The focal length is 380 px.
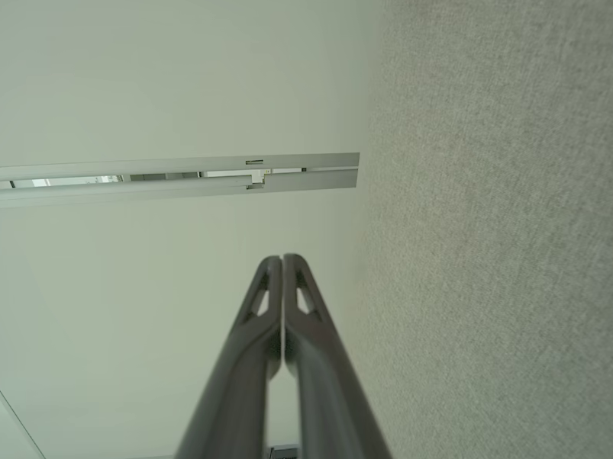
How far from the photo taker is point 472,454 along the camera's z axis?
0.23m

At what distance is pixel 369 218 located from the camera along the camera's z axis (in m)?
0.40

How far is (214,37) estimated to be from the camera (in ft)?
2.08

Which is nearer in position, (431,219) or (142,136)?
(431,219)

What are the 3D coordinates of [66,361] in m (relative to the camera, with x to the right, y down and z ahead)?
(-0.647, 0.359, 0.948)

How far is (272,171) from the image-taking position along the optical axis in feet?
2.54

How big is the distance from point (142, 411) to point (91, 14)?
1050 mm

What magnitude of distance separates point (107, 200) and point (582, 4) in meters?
0.79

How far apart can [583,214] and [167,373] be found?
1082 mm

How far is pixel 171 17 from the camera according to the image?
1.996ft

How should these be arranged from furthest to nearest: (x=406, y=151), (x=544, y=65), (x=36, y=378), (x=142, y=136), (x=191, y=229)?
(x=36, y=378), (x=191, y=229), (x=142, y=136), (x=406, y=151), (x=544, y=65)

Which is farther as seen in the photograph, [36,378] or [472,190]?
[36,378]

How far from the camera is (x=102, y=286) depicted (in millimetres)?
847

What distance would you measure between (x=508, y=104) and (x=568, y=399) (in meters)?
0.13

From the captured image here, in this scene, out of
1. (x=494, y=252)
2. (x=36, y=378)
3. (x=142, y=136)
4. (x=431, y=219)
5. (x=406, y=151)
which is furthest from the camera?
(x=36, y=378)

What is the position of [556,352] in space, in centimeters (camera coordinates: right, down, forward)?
(10.7, 5.3, 17.0)

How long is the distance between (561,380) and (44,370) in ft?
3.89

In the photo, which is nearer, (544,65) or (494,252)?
(544,65)

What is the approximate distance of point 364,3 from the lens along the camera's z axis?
0.64m

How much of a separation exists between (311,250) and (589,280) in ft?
2.40

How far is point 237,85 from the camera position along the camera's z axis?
26.69 inches

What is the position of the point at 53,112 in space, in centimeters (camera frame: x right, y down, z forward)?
(-46.7, -21.8, 65.0)

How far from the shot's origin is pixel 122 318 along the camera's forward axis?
2.962ft
